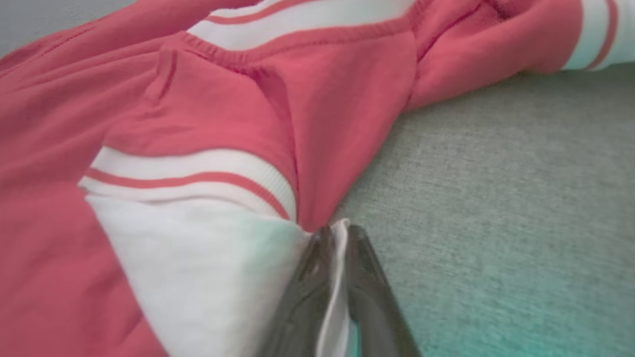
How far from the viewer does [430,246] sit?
0.088 meters

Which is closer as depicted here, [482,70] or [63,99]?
[482,70]

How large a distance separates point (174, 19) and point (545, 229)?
0.195 metres

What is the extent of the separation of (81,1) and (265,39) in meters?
0.264

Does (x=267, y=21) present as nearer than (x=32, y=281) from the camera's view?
No

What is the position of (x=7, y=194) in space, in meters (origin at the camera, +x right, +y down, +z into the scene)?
(-0.129, 0.006, 0.128)

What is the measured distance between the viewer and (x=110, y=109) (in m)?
0.140

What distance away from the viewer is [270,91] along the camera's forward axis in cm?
12.3

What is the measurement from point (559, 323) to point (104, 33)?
0.232 meters

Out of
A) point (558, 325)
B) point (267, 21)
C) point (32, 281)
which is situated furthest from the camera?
point (267, 21)

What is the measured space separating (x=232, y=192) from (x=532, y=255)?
0.090m

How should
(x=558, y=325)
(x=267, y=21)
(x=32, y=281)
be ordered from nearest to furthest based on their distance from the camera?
(x=558, y=325) < (x=32, y=281) < (x=267, y=21)

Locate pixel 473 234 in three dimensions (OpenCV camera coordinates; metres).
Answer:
(0.047, 0.017, 0.088)

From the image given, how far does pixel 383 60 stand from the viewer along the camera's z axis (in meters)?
0.120

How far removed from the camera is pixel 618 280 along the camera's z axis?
0.241ft

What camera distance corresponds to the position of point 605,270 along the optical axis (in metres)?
0.076

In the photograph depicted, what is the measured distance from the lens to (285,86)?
0.116 meters

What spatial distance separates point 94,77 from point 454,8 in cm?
16.3

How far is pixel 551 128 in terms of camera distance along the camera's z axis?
0.108m

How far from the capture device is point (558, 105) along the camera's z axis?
114 mm

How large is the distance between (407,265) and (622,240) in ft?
0.208

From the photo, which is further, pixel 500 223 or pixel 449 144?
pixel 449 144

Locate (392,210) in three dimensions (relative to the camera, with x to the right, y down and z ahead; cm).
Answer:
(2.4, 1.0, 9.7)
